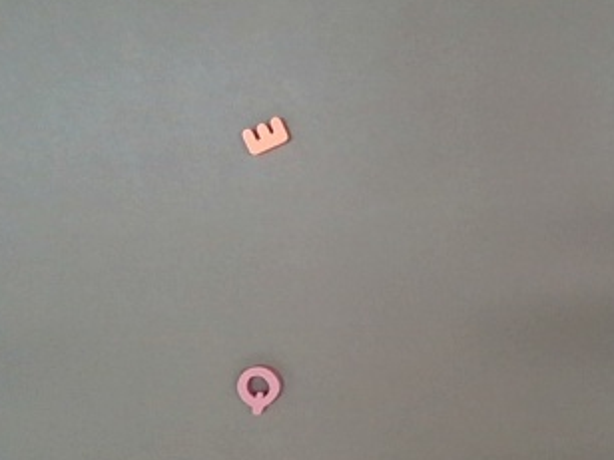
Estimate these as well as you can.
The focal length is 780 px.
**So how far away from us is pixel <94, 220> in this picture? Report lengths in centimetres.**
about 64 centimetres

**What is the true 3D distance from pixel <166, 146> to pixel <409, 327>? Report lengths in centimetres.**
about 23 centimetres

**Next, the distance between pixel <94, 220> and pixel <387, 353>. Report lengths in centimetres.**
about 25 centimetres

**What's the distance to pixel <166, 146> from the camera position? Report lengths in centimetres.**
about 62 centimetres

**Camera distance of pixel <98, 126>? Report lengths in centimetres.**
about 63 centimetres

